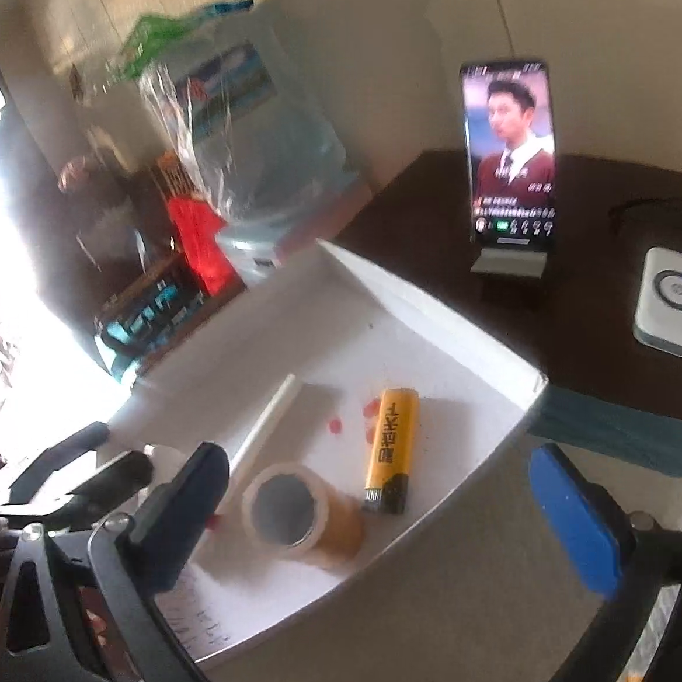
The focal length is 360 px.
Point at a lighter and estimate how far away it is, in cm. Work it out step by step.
Position in the image: (392, 448)
Edges: (371, 447), (412, 453)
Apparent size = √((412 − 371)² + (453 − 447)²) = 41 px
True size ≈ 2.4 cm
Depth = focal length × true size ÷ apparent size = 360 × 2.4 ÷ 41 = 21.1 cm
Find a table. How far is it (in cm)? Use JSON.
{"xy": [604, 202], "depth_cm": 30.0}
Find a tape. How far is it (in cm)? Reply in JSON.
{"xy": [301, 513], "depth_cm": 15.6}
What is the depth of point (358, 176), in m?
0.639
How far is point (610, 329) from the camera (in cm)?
21.1
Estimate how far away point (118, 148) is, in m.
1.321
